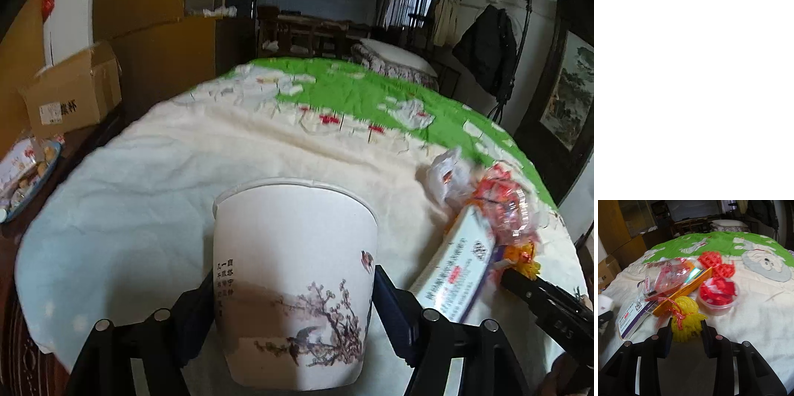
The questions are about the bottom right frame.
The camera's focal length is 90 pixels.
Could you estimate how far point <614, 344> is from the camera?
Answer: Its depth is about 11.0 centimetres.
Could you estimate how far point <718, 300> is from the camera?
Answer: Its depth is about 11.1 centimetres.
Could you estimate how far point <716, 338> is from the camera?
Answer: Its depth is about 7.6 centimetres.
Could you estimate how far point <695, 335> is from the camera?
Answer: Its depth is about 9.8 centimetres.
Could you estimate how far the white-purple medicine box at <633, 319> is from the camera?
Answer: Its depth is about 11.7 centimetres.
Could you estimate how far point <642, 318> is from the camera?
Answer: Its depth is about 11.9 centimetres.
